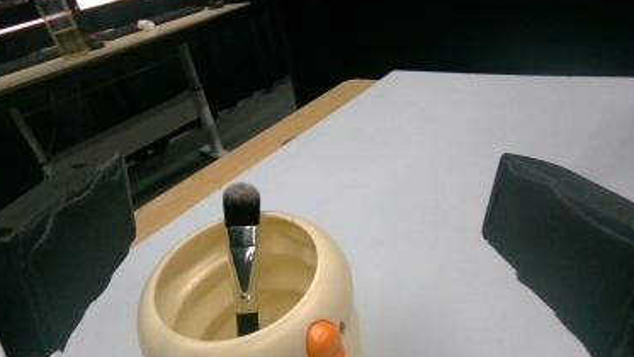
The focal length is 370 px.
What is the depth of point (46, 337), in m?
0.063
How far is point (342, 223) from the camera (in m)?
0.339
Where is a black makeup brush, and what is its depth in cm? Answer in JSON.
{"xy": [240, 201], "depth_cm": 20.0}
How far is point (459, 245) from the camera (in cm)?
28.7
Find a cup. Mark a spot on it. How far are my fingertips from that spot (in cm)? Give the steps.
Where the fingertips would meet: at (315, 188), depth ≈ 11.2 cm
Cup: at (303, 349), depth ≈ 14.0 cm
Forward = object depth - fingertip depth = 14.0 - 11.2 = 2.8 cm
Right of the fingertips ≈ -0.2 cm
Down from the fingertips ≈ 6.2 cm
Straight-line distance = sqrt(forward^2 + right^2 + down^2) = sqrt(2.8^2 + (-0.2)^2 + 6.2^2) = 6.8 cm
